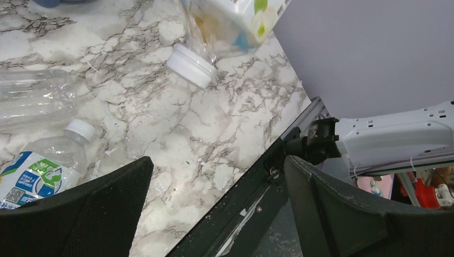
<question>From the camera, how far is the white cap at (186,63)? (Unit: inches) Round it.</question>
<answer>5 in</answer>
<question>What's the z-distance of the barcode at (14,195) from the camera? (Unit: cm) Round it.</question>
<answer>21 cm</answer>
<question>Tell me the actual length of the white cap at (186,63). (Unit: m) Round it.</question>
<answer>0.03 m</answer>
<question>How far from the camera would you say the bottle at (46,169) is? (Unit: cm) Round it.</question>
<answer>23 cm</answer>
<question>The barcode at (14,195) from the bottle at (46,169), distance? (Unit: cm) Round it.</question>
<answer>3 cm</answer>
